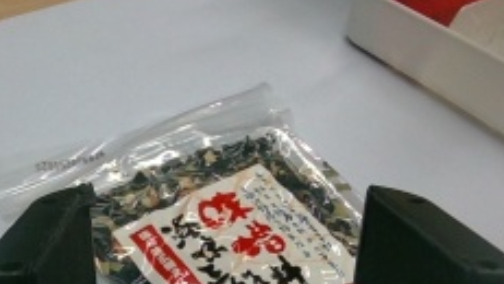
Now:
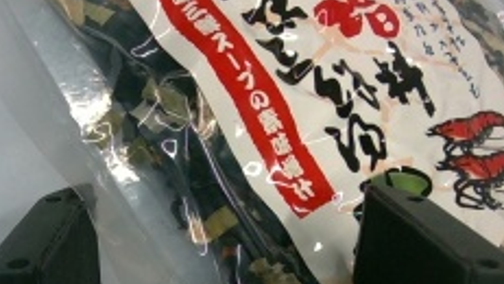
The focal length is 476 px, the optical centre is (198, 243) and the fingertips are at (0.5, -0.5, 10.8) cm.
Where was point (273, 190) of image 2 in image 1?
out of view
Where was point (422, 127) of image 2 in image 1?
out of view
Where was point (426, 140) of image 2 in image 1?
out of view
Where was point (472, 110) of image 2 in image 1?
out of view
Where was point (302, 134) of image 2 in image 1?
out of view
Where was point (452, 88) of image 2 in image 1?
[323, 274]
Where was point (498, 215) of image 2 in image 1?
out of view
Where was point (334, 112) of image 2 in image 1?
out of view
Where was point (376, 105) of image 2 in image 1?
out of view
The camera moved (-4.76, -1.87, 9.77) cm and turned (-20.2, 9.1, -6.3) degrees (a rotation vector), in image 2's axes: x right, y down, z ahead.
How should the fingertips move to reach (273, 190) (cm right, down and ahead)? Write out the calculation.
Same point in image 1: out of view, so can't triangulate
Depth ≈ 10.7 cm
Right of the camera = (x − centre x) × depth / focal length = (273 − 198) × 10.7 / 476 = 1.7 cm
Down from the camera = (y − centre y) × depth / focal length = (190 − 243) × 10.7 / 476 = -1.2 cm
From the fingertips = (right, down, depth) − fingertips = (1.7, -1.2, 10.7) − (0.5, -0.5, 10.8) = (1.2, -0.7, -0.1) cm
If I closed now, would that point be between the fingertips? yes
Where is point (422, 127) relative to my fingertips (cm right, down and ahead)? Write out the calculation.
Same point in image 1: out of view, so can't triangulate
Depth ≈ 12.8 cm
Right of the camera = (x − centre x) × depth / focal length = (422 − 198) × 12.8 / 476 = 6.0 cm
Down from the camera = (y − centre y) × depth / focal length = (127 − 243) × 12.8 / 476 = -3.1 cm
From the fingertips = (right, down, depth) − fingertips = (6.0, -3.1, 12.8) − (0.5, -0.5, 10.8) = (5.5, -2.6, 2.0) cm
If I closed now, would that point be between the fingertips? no
